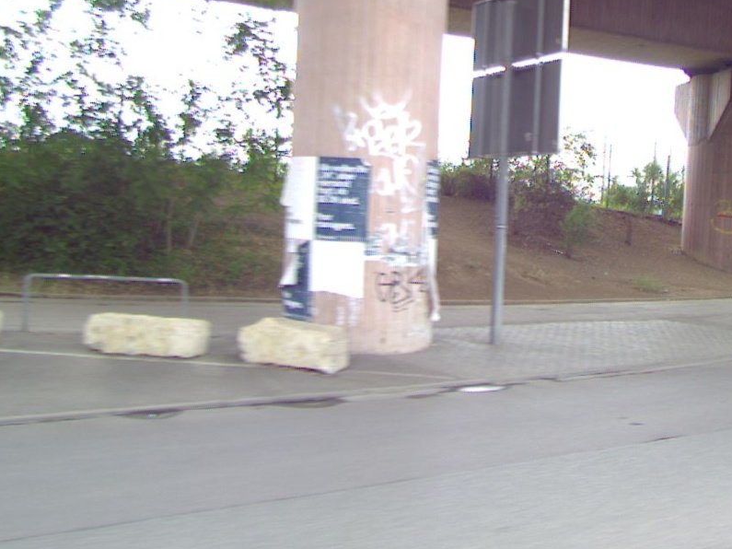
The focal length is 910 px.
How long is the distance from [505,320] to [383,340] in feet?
11.6

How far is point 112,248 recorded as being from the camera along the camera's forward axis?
55.8 feet

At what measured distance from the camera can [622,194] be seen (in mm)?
32855

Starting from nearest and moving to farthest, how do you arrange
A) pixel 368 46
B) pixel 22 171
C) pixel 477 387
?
1. pixel 477 387
2. pixel 368 46
3. pixel 22 171

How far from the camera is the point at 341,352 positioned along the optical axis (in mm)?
10288

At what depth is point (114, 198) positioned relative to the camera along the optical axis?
16927mm

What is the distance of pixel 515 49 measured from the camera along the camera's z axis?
12.5 metres

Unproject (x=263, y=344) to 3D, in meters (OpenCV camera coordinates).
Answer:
(-1.14, 0.77, 10.44)

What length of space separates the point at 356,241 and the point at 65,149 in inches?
373

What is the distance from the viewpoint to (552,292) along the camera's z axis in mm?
18274

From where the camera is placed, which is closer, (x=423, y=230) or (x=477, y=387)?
(x=477, y=387)

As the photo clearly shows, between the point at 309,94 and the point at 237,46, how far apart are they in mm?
7859

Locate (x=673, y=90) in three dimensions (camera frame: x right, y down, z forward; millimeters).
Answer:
(10246, -5873, 29239)

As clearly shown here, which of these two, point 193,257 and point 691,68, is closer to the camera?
point 193,257

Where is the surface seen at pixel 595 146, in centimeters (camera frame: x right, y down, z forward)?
(780, -416, 3009)

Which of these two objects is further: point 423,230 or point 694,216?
point 694,216

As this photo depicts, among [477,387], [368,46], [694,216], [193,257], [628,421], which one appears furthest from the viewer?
[694,216]

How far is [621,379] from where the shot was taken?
32.4ft

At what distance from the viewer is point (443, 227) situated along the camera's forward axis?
75.0 feet

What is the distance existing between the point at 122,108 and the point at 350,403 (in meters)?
10.7

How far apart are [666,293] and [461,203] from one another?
794cm

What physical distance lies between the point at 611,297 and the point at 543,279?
2.31 metres

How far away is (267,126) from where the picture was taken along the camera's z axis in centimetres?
2063
